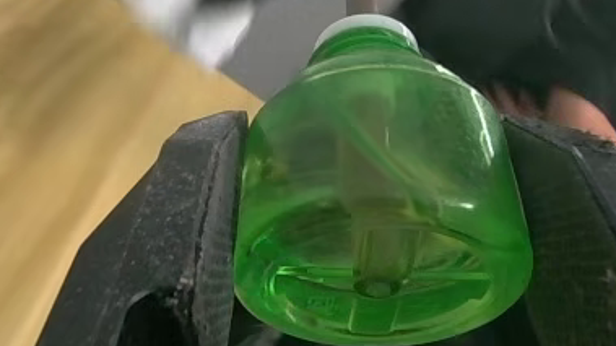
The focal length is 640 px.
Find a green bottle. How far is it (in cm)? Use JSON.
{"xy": [384, 229], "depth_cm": 8.5}
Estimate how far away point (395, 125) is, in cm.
8.9
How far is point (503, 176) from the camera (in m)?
0.092
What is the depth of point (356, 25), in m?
0.125
